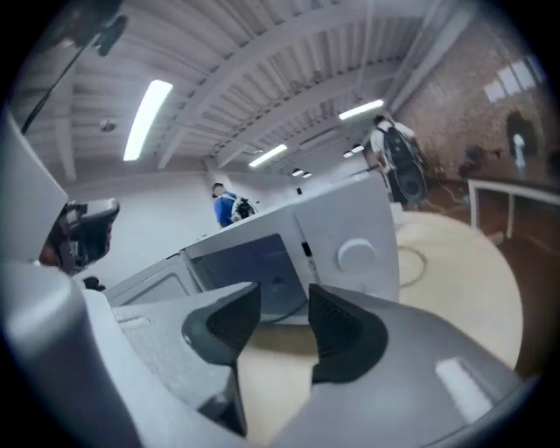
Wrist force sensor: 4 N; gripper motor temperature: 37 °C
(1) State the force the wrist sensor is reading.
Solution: The wrist force sensor is reading 4 N.
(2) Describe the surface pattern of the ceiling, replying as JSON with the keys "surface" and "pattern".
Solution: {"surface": "ceiling", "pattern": "parallel ridges"}
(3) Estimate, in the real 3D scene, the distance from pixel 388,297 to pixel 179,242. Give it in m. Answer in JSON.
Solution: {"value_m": 2.95}
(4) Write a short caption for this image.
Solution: Gripper facing a white appliance indoors
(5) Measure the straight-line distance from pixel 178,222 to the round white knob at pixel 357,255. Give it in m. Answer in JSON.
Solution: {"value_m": 2.99}
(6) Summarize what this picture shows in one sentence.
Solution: A wide-angle view past dark gripper fingers shows a white appliance with a dark window and a round knob on a light-colored tabletop, with people in the background of a large room.
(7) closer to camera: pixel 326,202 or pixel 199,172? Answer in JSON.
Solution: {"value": "pixel 326,202"}
